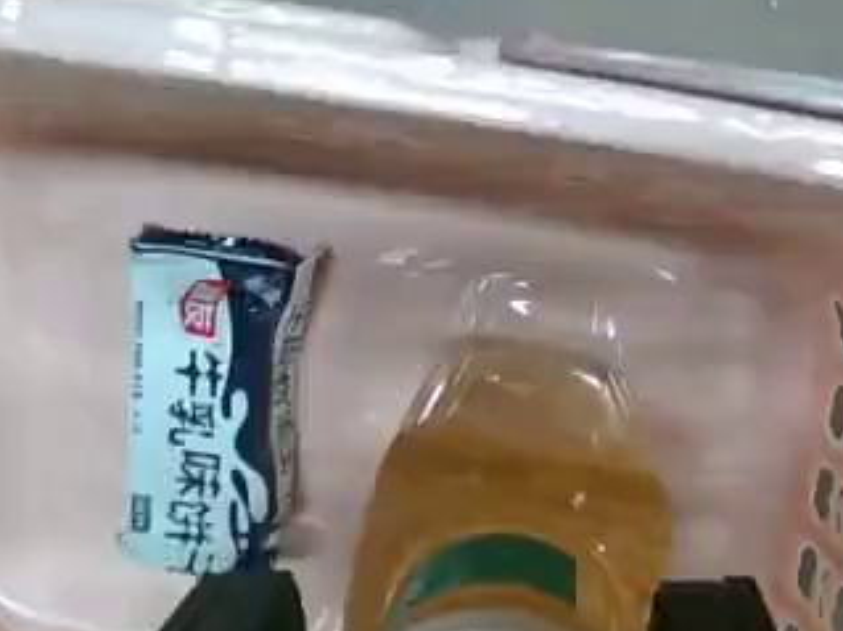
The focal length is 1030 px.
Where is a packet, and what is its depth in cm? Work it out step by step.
Position in the image: (207, 442)
Opposite edges: (187, 574), (227, 236)
Size in the image = √((227 − 187)² + (574 − 236)²) = 340 px
Physical size ≈ 8.9 cm
Depth = focal length × physical size / size in the image = 1030 × 8.9 / 340 = 27.0 cm
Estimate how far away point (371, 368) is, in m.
0.281
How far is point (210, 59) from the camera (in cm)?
11.0
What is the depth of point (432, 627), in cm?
13.8
